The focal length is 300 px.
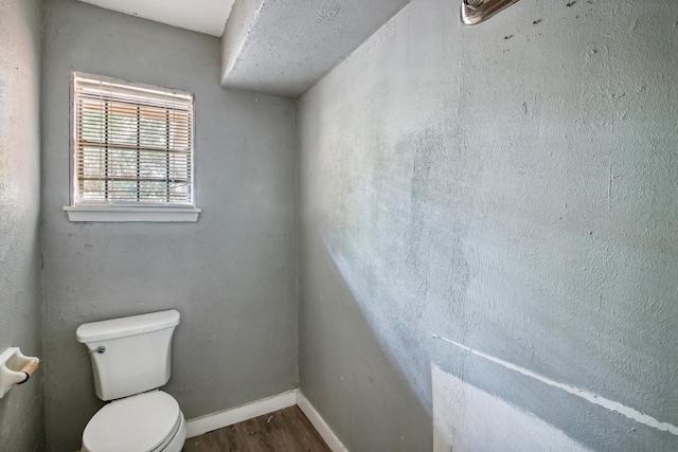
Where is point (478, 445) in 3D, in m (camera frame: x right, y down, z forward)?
(0.42, 0.65, 0.91)

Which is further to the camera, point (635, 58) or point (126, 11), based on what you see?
point (126, 11)

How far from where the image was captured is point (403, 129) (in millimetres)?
1195

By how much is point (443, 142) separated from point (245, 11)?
3.58ft

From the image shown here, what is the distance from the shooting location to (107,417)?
52.4 inches

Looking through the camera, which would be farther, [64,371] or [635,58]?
[64,371]

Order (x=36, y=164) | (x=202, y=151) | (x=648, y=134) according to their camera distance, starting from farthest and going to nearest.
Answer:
(x=202, y=151) → (x=36, y=164) → (x=648, y=134)

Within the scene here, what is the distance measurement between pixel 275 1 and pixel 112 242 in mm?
1444

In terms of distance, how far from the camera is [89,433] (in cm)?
124

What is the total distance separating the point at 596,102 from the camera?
2.18ft

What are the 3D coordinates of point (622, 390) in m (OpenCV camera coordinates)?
(0.58, 0.34, 0.63)

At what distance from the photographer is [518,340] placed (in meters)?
0.81

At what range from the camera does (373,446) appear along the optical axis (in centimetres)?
140

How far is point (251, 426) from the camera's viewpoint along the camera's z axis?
193cm

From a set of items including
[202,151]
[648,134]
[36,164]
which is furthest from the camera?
[202,151]

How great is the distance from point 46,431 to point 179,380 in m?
0.60

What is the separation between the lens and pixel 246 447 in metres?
1.75

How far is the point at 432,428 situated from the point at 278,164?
1.68 m

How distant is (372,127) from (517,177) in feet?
2.37

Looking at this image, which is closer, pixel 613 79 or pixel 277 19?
pixel 613 79

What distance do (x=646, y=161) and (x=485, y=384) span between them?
2.25ft

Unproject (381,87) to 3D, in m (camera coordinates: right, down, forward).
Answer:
(0.18, -0.60, 1.31)

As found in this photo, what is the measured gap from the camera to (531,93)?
78 centimetres
